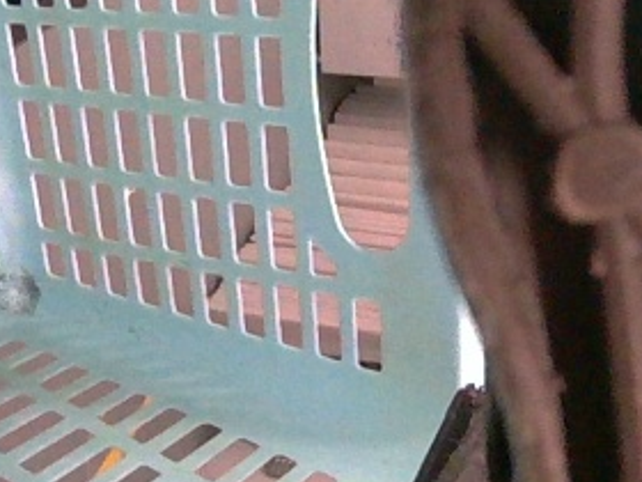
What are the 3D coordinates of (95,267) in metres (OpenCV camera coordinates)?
(-0.085, 0.010, 0.361)

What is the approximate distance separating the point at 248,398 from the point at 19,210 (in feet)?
0.393

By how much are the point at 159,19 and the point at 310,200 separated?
79 mm

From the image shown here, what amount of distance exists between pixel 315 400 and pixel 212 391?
0.039 metres

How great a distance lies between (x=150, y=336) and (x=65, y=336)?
0.120ft

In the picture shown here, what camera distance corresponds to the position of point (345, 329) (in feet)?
1.033

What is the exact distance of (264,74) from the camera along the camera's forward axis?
293mm

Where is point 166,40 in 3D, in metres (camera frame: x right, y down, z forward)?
(-0.051, -0.067, 0.312)

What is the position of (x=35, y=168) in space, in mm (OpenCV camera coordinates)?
(-106, -27, 355)

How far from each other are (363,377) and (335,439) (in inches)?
0.85

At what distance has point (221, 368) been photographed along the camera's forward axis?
0.329m

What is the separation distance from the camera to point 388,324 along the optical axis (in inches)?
11.23

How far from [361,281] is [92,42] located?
132 mm

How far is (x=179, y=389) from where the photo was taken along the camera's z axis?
32.7 cm

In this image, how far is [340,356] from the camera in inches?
11.86

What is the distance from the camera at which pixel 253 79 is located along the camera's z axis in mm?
292

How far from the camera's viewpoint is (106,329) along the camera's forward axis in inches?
14.18

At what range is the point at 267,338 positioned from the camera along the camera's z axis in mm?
319
